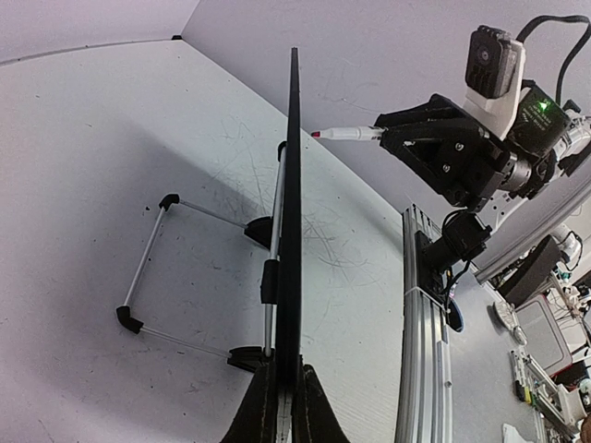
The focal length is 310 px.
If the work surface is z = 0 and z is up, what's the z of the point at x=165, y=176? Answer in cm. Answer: 0.0
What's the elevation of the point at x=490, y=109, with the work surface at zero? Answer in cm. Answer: 27.9
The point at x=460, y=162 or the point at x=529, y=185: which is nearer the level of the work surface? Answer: point at x=460, y=162
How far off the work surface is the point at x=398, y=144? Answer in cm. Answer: 20.8
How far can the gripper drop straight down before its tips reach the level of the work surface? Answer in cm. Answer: 16.7
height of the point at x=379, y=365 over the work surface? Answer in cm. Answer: 0.0
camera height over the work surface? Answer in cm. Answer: 25.1
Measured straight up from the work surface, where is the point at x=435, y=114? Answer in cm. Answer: 24.2
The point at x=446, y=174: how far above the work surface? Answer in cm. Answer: 21.4
